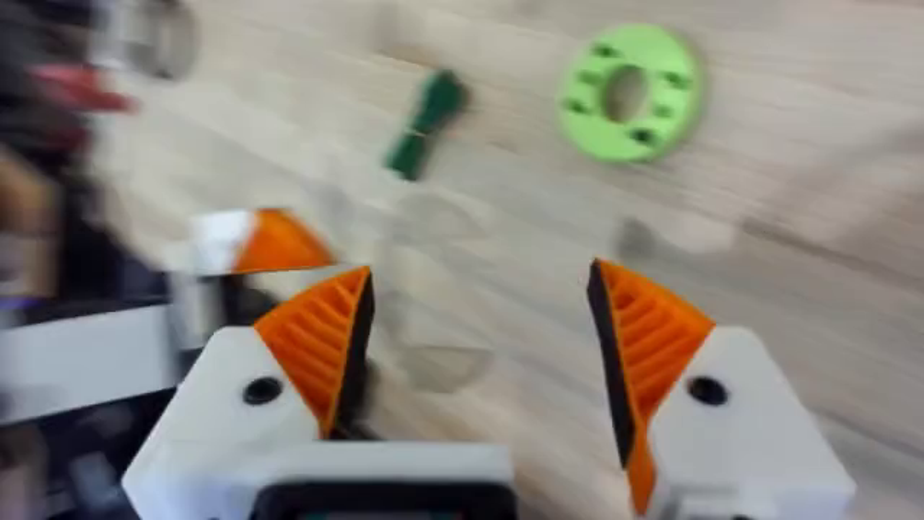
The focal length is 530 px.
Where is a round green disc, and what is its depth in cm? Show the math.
Location: (640, 45)
Edge pixels: (587, 50), (678, 141)
Size in pixels = √((678 − 587)² + (141 − 50)²) = 129 px
True size ≈ 8.8 cm
Distance = focal length × true size ÷ size in pixels = 530 × 8.8 ÷ 129 = 36.2 cm
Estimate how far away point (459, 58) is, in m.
0.441
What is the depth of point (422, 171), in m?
0.474
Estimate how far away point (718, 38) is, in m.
0.330
